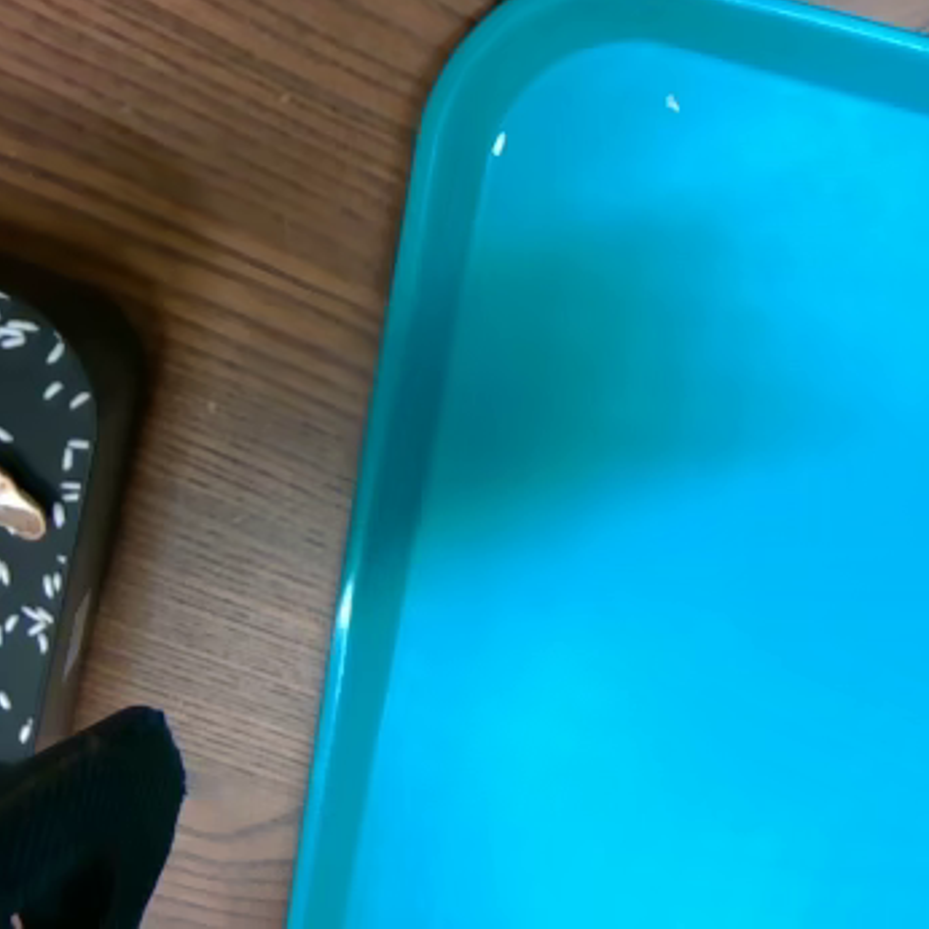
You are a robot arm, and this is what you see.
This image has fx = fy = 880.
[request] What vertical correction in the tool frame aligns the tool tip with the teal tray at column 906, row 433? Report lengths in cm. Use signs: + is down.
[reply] 2.9
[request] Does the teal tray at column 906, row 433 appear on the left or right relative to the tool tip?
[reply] right
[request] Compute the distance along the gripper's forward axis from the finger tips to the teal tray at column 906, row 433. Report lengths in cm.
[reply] 14.6
